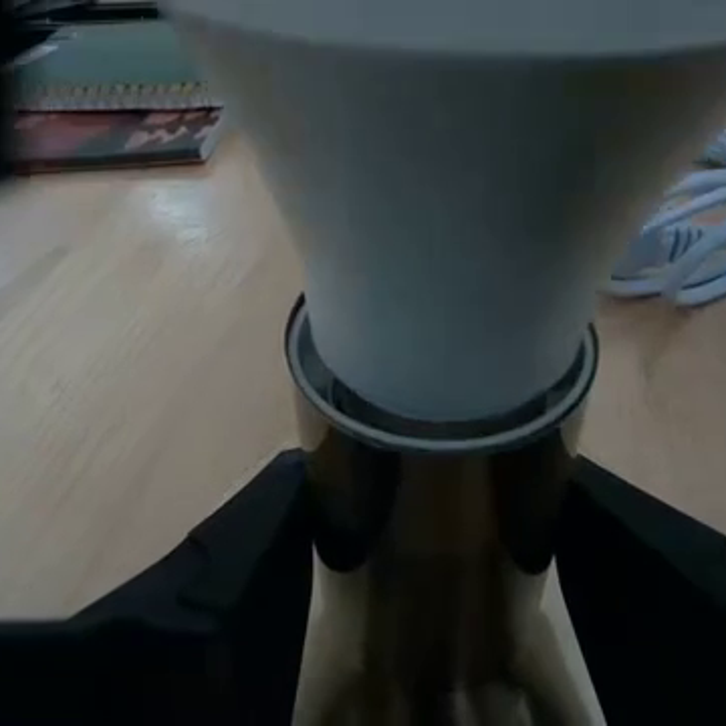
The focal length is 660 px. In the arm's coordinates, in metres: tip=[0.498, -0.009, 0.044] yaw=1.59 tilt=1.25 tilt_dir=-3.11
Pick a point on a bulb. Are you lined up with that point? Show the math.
Bulb: pixel (450, 202)
Spot straight below the gripper: (432, 628)
Offset right in the image ≈ 0.000 m
Offset up in the image ≈ -0.026 m (measured in the arm's xy plane; from this camera angle, the point appears above the landing spot)
Image right, in the arm's axes = (cos(yaw), sin(yaw)) = (cos(1.59), sin(1.59)) = (-0.019, 1.000)
Image up, in the arm's axes = (-sin(yaw), cos(yaw)) = (-1.000, -0.019)
Move = offset right × image right + offset up × image up = 0.000 × (-0.019, 1.000) + (-0.026) × (-1.000, -0.019) = (0.026, 0.000) m
New position = tip + move = (0.498, -0.009) + (0.026, 0.000) = (0.524, -0.009) m
Distance to move = √(0.026² + 0.000²) = 0.026 m
Lined up (within 0.02 m)? 0.026 ≥ 0.02, so no
